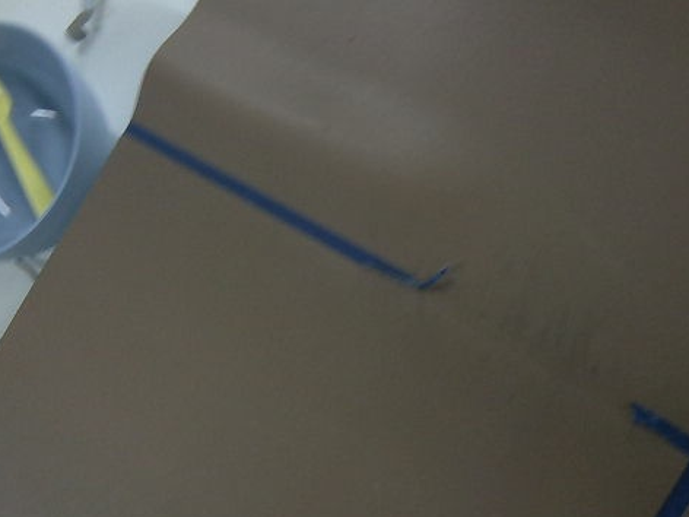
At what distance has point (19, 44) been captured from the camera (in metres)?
0.523

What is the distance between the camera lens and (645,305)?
1.241ft

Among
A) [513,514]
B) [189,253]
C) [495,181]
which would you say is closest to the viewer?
[513,514]

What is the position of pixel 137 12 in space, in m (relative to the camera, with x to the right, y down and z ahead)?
(-0.170, -0.203, 0.564)

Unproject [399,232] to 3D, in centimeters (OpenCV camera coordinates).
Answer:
(3.4, -1.6, 42.2)

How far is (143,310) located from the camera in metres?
0.461

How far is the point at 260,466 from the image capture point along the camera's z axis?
42.4 cm

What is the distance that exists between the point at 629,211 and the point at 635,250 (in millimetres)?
23

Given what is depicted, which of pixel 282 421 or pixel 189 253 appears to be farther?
pixel 189 253

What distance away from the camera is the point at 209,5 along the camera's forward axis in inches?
19.11

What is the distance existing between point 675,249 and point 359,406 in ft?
0.664

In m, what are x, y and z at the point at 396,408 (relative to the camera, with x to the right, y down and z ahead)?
(0.031, 0.090, 0.407)

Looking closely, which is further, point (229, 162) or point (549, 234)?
point (229, 162)

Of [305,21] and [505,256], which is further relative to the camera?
[305,21]

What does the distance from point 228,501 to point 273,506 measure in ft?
0.100

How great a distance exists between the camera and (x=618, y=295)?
1.256 feet

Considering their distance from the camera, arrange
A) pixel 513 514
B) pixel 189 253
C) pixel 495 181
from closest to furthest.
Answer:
1. pixel 513 514
2. pixel 495 181
3. pixel 189 253

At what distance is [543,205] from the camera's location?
401 millimetres

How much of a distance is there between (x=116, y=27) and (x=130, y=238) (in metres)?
0.207

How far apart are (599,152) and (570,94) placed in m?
0.040

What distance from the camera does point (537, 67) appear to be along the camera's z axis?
1.364 ft

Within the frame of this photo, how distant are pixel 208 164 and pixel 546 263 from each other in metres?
0.232

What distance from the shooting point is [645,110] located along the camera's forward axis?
1.295 feet
